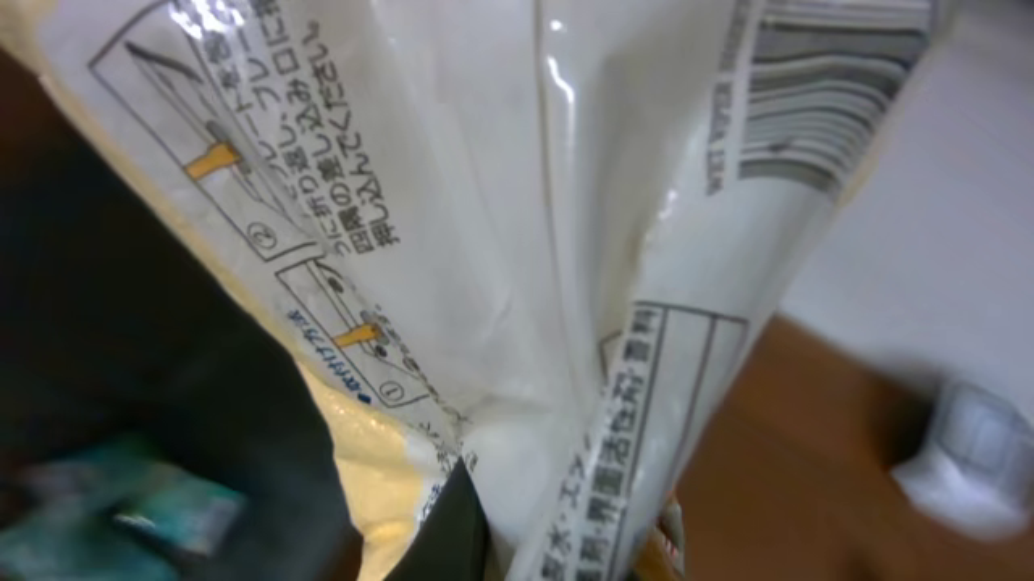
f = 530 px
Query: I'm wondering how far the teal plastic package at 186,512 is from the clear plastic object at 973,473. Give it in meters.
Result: 0.784 meters
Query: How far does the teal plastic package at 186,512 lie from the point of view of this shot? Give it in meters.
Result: 0.450 meters
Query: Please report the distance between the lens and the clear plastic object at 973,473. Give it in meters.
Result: 0.557 meters
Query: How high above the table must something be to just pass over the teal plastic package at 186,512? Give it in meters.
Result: 0.031 meters
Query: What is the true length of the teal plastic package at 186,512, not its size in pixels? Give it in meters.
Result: 0.076 meters
